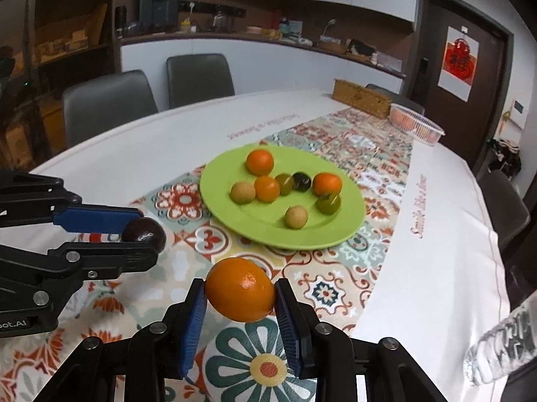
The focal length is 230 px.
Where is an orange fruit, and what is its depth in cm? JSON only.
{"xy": [240, 289], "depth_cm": 10.9}
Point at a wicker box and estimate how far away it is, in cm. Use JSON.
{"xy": [352, 94], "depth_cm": 78.2}
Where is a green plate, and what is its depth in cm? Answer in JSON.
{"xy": [256, 220], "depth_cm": 25.3}
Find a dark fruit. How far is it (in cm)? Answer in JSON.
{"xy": [147, 230], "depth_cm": 12.4}
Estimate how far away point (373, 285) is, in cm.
21.0
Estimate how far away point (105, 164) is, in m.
0.347
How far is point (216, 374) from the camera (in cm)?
14.6
